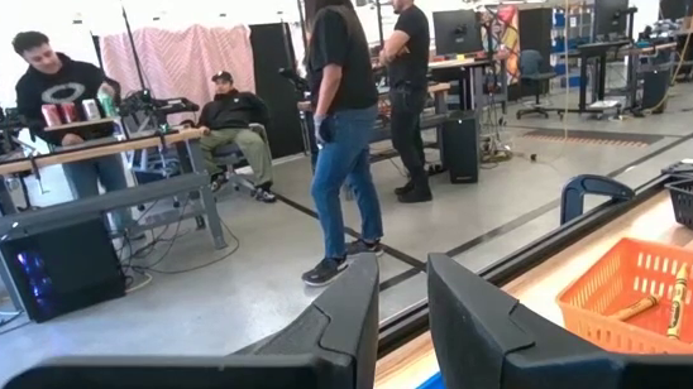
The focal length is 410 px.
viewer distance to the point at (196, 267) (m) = 2.71
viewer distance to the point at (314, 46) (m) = 1.75
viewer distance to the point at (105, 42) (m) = 3.23
